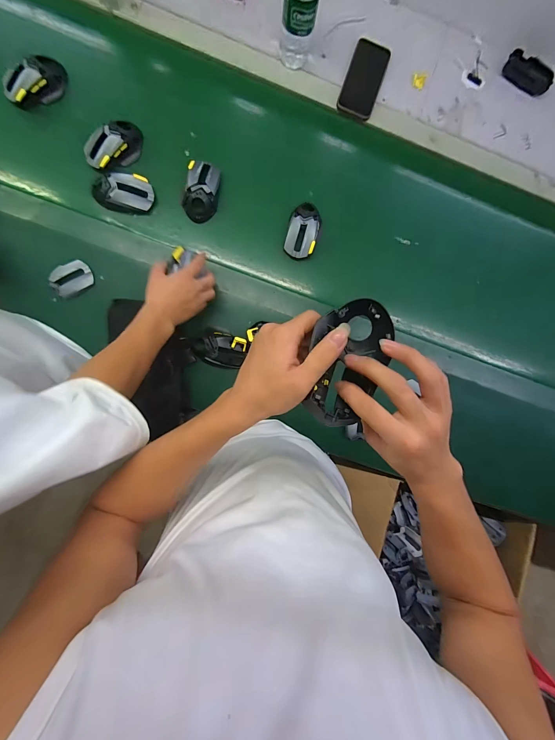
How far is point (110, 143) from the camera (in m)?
0.578
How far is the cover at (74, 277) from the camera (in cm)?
60.0
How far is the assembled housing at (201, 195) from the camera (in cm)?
61.2
